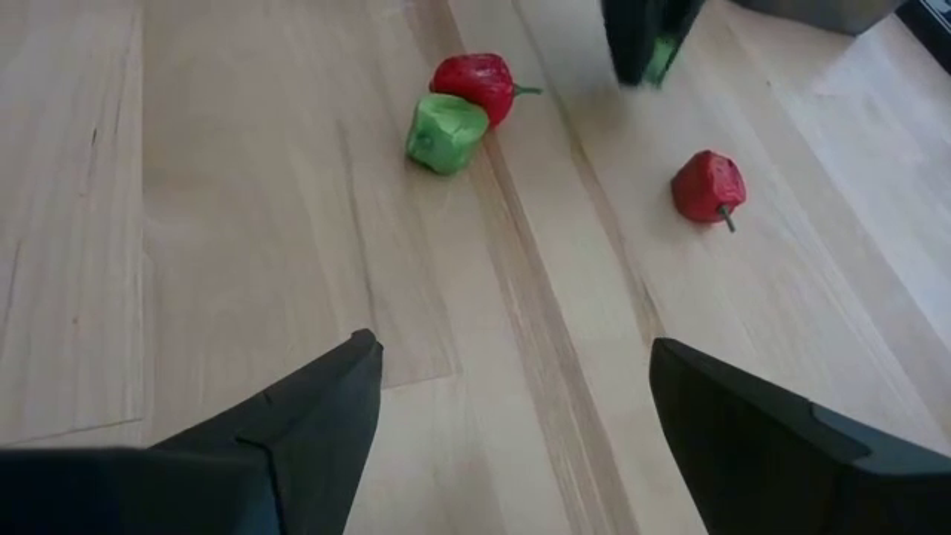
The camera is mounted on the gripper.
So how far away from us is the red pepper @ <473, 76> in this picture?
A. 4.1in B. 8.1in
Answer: B. 8.1in
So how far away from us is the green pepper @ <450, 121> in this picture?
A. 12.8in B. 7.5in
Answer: B. 7.5in
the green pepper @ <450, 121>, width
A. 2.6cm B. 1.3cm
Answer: A. 2.6cm
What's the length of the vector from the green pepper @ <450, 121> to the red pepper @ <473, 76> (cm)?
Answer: 3.1cm
